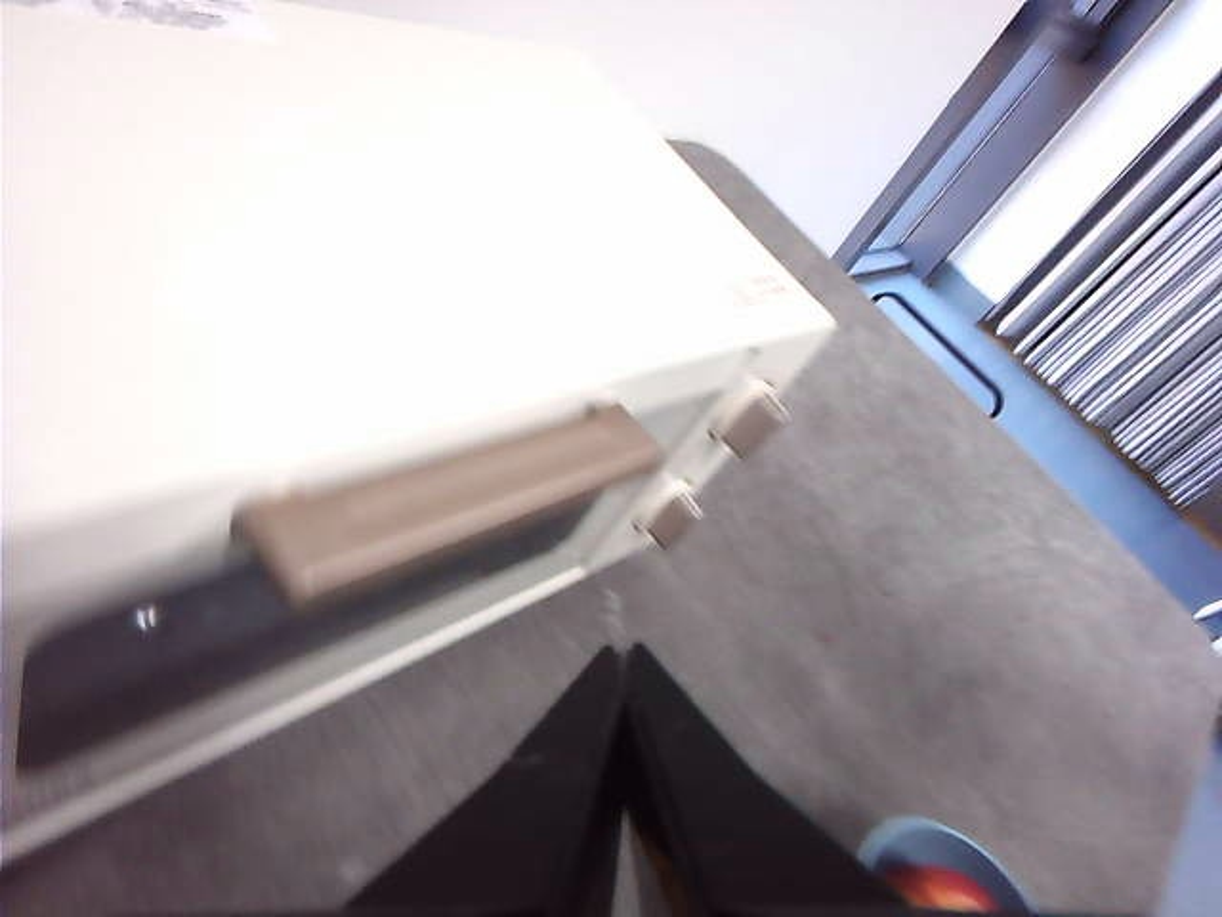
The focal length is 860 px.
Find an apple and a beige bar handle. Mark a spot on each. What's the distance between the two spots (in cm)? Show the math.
Apple: pixel (927, 887), depth ≈ 39.7 cm
Beige bar handle: pixel (329, 543), depth ≈ 20.7 cm
Offset across the image ≈ 27.1 cm
Depth offset = 39.7 - 20.7 = 19.0 cm
Total distance = sqrt(offset across the image^2 + depth offset^2) = sqrt(27.1^2 + 19.0^2) = 33.1 cm
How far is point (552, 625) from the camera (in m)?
0.471
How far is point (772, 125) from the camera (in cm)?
121.8
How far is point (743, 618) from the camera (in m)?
0.547
